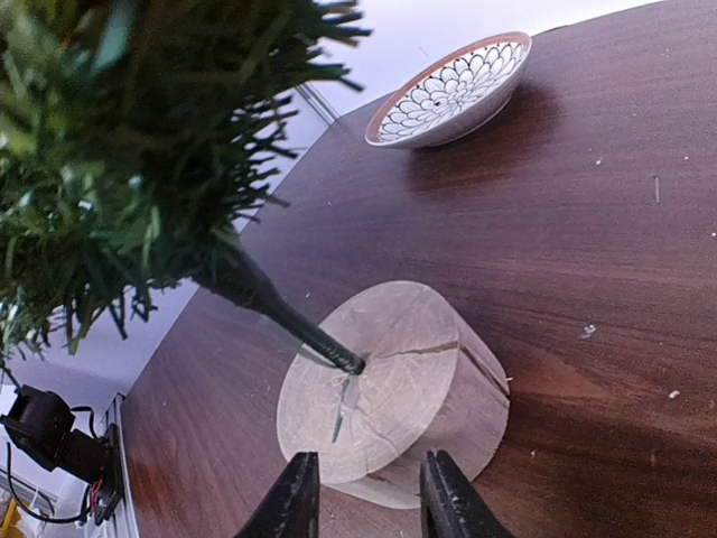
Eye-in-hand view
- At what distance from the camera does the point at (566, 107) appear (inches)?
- About 10.1 in.
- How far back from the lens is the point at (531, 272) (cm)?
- About 18.5 cm.
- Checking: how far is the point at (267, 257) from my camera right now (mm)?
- About 468 mm.
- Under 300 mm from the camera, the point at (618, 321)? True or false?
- True.
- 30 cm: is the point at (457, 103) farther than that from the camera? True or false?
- True.
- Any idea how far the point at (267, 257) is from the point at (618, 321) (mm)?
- About 406 mm.
